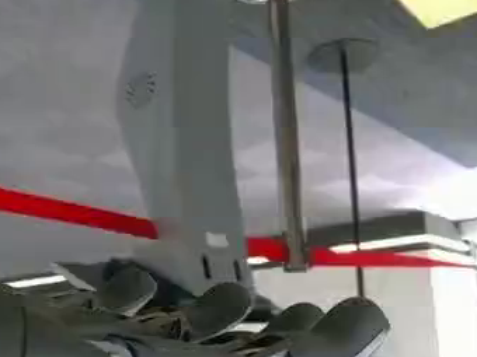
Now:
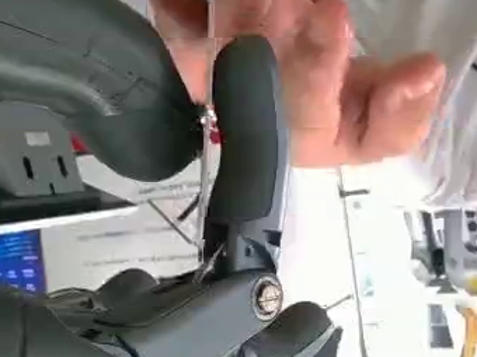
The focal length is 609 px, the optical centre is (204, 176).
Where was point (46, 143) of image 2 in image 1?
[224, 245]
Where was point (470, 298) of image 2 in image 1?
out of view
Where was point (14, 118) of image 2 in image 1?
[195, 215]
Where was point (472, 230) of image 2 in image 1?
out of view
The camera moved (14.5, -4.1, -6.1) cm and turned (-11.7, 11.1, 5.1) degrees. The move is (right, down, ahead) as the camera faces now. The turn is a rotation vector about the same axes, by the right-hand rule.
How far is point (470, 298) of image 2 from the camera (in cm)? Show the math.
Same point in image 1: out of view, so can't triangulate
Depth by eye ≈ 183.3 cm
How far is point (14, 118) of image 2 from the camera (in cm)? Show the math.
Same point in image 1: (195, 215)
Lens distortion: small
Without the rotation = (195, 215) rotated by (11.7, -11.1, -5.1) degrees = (72, 95)
Disparity in x = 72 - 14 = 58 px
Pixels from centre = 72 - 204 = -132 px
Depth = (focal length · move right - pixels from centre · move ahead) / disparity = (609 · 14.5 - (-132) · (-6.1)) / 58 = (8830.5 - 805.2) / 58 = 8025.3 / 58 = 138.4 cm
